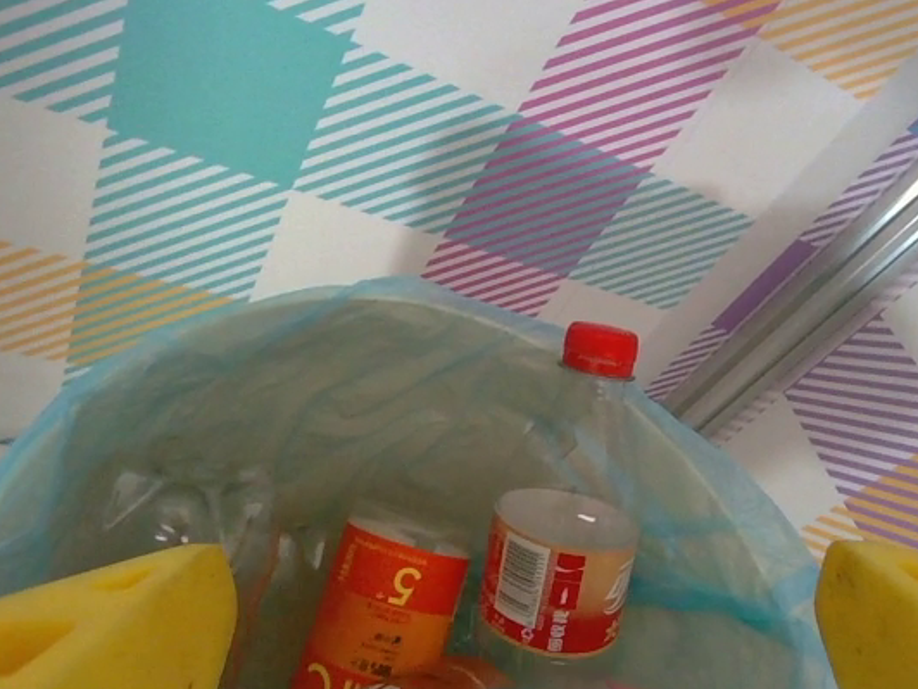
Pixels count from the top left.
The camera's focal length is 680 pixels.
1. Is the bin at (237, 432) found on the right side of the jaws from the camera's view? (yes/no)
no
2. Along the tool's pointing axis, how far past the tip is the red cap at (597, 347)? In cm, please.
approx. 16.8 centimeters
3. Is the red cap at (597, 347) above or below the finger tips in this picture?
above
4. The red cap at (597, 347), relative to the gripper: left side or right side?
right
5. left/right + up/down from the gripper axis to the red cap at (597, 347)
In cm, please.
right by 3.0 centimeters / down by 5.4 centimeters
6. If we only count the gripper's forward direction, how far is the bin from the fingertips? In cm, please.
approx. 12.5 centimeters
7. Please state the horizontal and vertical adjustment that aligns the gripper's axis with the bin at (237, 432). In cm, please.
left by 9.8 centimeters / down by 6.5 centimeters
